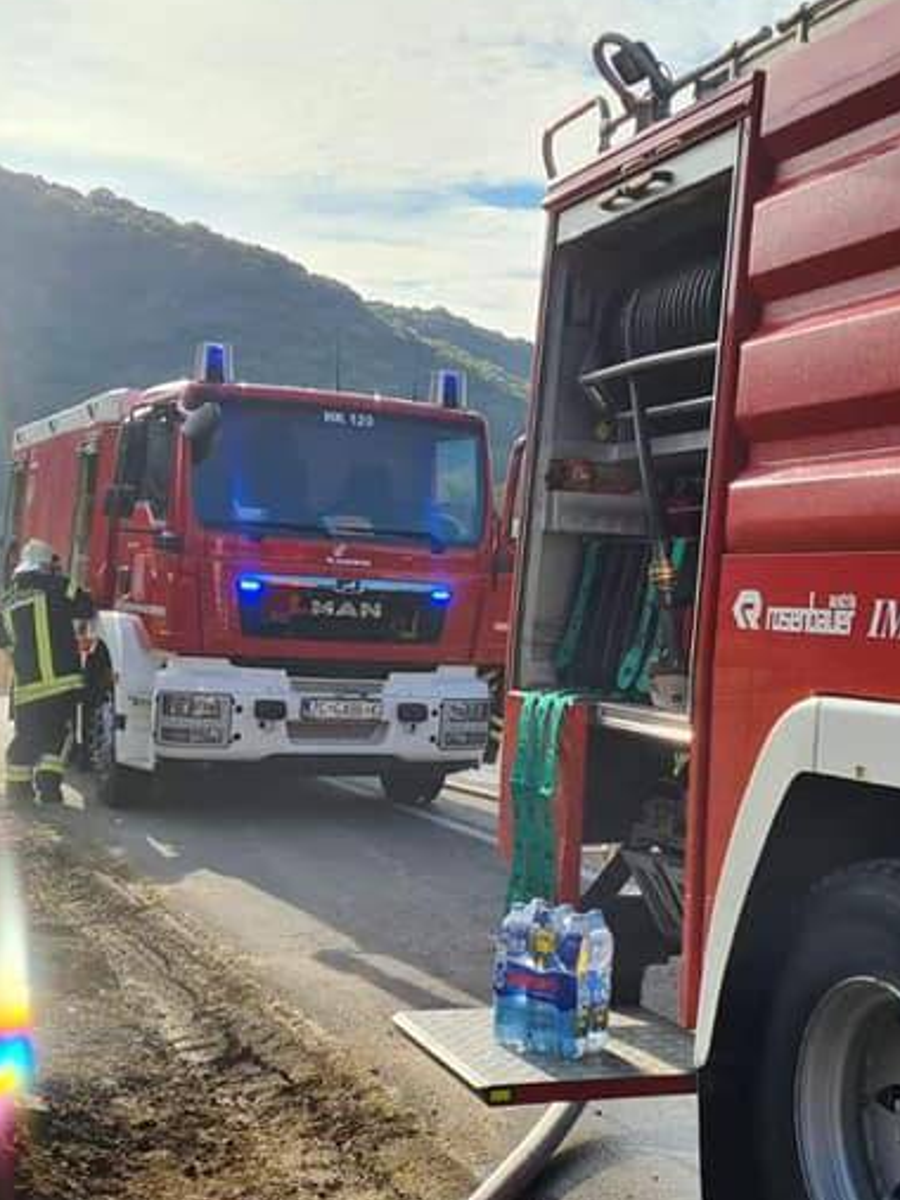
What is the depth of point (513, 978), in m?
4.37
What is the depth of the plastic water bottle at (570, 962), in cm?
428.9
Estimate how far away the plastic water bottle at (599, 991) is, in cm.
437.9
